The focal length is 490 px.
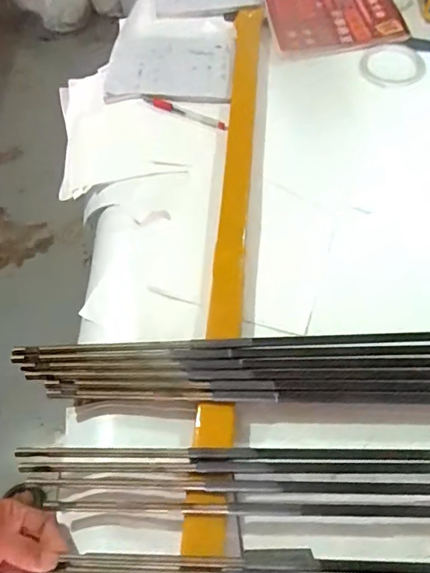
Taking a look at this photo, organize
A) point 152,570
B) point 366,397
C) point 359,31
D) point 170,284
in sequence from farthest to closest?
1. point 359,31
2. point 170,284
3. point 366,397
4. point 152,570

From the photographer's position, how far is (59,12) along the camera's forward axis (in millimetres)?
2056

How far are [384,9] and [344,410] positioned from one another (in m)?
0.64

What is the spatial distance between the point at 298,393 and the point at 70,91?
0.60 metres

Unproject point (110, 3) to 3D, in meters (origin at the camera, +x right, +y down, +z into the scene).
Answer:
(-0.423, -1.118, 2.030)

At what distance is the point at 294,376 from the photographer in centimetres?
50.2

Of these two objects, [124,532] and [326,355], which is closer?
[124,532]

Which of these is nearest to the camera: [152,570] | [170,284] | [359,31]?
[152,570]

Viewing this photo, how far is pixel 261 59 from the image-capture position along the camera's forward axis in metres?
0.78

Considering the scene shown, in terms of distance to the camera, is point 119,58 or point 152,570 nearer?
point 152,570

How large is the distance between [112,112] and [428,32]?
0.49 m

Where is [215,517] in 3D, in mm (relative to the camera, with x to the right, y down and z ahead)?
(0, 216, 444)

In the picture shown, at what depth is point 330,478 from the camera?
44.9 centimetres

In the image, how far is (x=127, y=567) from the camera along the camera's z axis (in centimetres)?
40.9

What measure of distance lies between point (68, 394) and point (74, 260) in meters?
1.26

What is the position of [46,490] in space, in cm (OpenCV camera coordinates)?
(-16.3, 19.8, 45.4)

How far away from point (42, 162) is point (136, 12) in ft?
4.06

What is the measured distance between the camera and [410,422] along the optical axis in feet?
1.62

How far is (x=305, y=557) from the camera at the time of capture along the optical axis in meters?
0.41

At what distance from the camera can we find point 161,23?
82.1 centimetres

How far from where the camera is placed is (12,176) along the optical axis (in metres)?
1.99

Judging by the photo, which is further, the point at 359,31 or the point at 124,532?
the point at 359,31

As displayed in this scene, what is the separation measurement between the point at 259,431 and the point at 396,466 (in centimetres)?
13.4
